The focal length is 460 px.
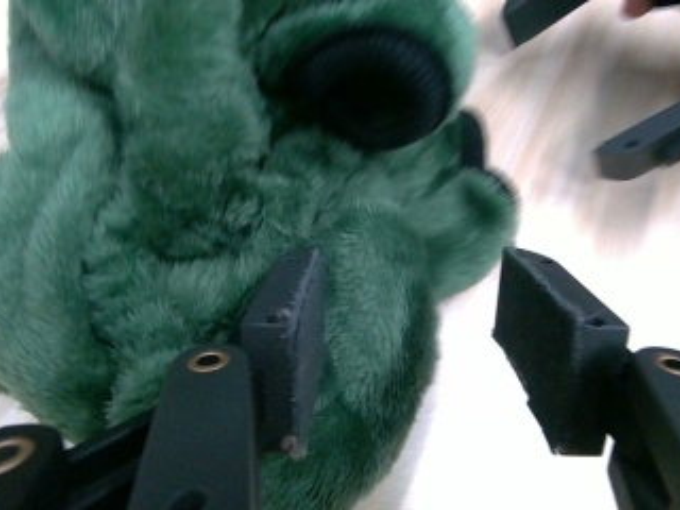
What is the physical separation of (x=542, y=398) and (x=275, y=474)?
4.9cm

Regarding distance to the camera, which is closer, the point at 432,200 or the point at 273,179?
the point at 273,179

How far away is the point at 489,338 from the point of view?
0.487 feet

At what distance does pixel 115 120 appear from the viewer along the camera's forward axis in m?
0.101

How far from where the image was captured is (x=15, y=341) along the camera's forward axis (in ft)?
0.281

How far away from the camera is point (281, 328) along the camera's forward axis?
0.232ft

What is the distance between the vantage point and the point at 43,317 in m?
0.086

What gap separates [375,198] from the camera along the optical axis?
12.6 centimetres

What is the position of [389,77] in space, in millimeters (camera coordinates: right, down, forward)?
(13, -45, 116)

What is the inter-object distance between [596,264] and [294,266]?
5.17 inches

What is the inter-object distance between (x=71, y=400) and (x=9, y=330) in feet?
0.054

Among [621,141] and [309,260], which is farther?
[621,141]

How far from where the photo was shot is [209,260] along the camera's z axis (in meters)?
0.099

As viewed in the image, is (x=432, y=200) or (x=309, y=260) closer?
(x=309, y=260)

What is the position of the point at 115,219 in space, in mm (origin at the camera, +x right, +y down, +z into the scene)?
(-47, -7, 100)

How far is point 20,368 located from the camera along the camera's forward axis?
8.6 cm

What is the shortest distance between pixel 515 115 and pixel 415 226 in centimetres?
10.3
